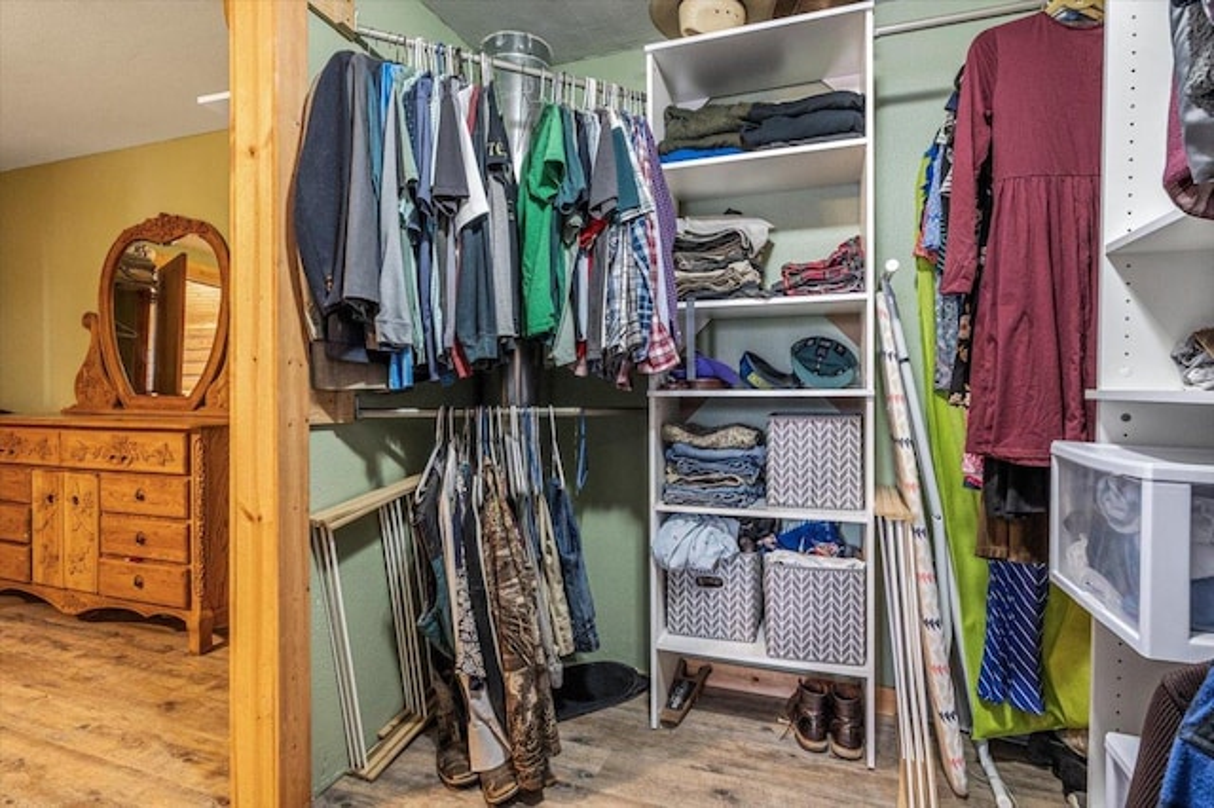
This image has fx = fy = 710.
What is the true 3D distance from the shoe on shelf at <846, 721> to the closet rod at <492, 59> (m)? 2.04 meters
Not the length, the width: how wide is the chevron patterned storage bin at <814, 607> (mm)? 323 millimeters
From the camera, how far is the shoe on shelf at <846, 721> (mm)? 1959 millimeters
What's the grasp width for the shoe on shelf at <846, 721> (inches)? 4 inches
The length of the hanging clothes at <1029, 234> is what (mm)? 952 millimeters
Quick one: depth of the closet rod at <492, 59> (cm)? 190 centimeters
